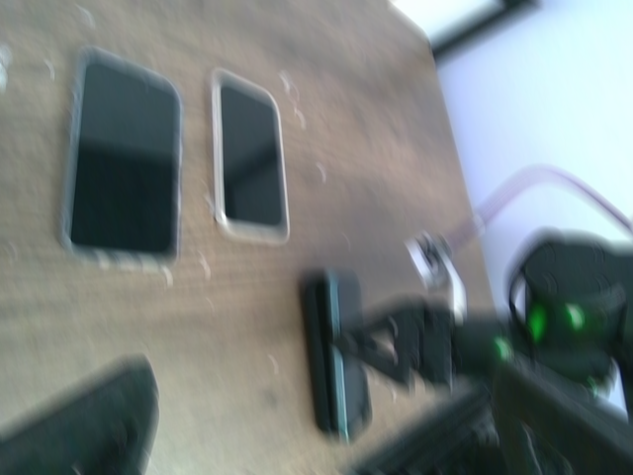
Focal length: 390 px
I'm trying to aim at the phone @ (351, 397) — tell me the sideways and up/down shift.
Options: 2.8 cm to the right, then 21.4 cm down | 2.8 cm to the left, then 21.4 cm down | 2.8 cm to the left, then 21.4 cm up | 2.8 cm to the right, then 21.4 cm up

2.8 cm to the right, then 21.4 cm down

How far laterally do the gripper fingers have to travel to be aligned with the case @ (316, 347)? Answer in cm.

0.4 cm to the left

